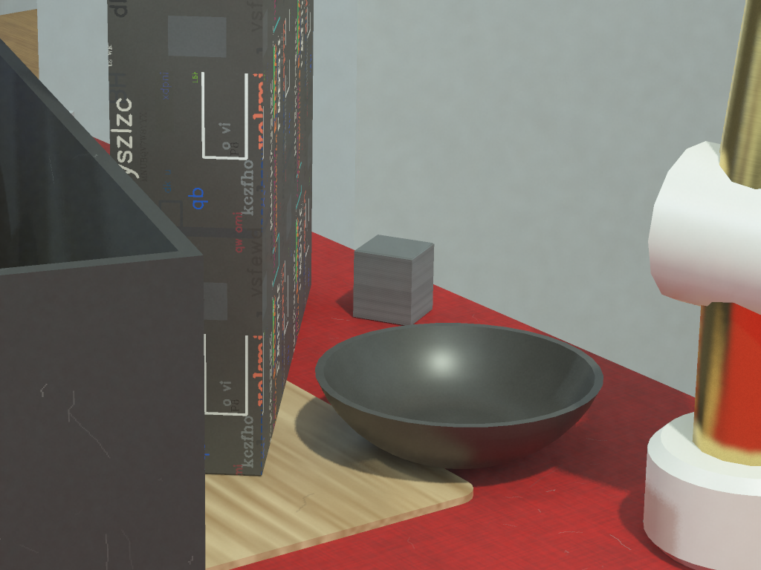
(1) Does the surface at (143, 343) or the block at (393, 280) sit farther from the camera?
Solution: The block at (393, 280).
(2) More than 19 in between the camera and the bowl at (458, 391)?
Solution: Yes.
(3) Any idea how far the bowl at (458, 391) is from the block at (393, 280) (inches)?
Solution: Roughly 3.9 in.
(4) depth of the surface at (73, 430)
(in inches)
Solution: Roughly 27.9 in.
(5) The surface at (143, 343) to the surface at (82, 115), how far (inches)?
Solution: Roughly 94.6 in.
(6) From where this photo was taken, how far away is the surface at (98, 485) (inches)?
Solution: Roughly 28.2 in.
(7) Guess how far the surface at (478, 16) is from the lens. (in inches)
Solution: Roughly 105.8 in.
